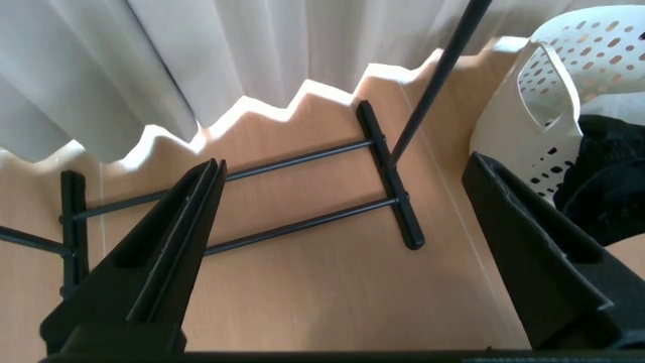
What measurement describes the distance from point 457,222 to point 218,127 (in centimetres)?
66.1

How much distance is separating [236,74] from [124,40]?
0.886 ft

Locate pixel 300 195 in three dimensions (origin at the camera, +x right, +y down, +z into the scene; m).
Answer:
(-0.049, 0.035, 0.821)

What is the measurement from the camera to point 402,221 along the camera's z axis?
2.574 feet

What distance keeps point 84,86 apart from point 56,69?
6.1 cm

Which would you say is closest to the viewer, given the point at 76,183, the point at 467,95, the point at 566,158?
the point at 566,158

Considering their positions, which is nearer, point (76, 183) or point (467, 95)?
point (76, 183)

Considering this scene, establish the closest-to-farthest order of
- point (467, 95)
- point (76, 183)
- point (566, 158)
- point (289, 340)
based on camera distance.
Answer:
point (566, 158) → point (289, 340) → point (76, 183) → point (467, 95)

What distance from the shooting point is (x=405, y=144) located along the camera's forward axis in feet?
2.295

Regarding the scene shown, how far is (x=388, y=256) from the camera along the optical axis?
30.16 inches

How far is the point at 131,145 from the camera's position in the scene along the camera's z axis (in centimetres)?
84.6

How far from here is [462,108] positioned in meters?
0.942

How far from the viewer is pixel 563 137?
1.748 ft

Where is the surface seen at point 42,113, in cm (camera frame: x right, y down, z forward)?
(-59.9, -14.5, 70.5)

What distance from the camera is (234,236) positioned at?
776 millimetres

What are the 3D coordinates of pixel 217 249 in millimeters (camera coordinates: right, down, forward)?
(-236, 157, 752)

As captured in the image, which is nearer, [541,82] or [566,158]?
[566,158]

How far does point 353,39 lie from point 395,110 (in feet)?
0.817

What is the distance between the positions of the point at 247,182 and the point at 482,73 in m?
0.770

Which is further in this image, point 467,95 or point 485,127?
point 467,95

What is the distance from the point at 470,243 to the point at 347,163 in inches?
13.95

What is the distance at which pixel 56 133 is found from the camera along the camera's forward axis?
76.9 cm

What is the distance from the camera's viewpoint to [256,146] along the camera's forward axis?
2.861ft
